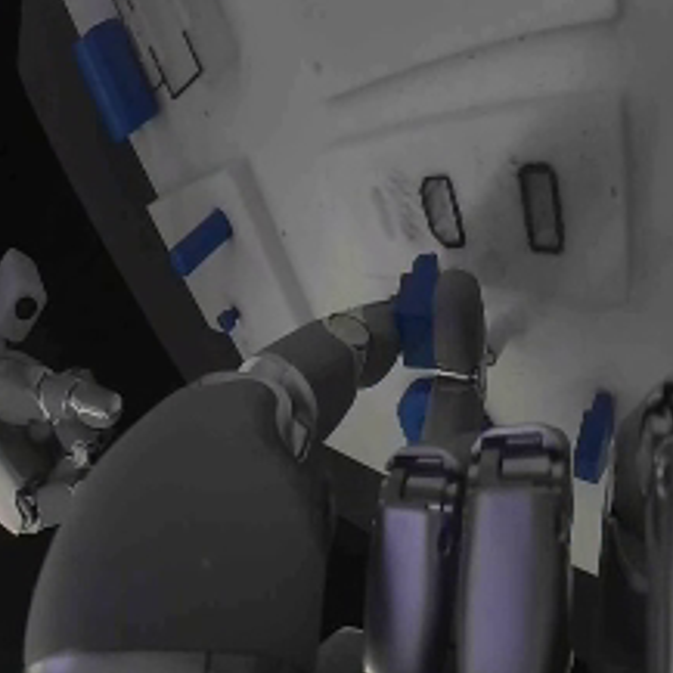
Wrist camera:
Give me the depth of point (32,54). About 39.3 cm.
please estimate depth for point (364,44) About 12.7 cm.
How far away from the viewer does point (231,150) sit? About 22.5 cm.
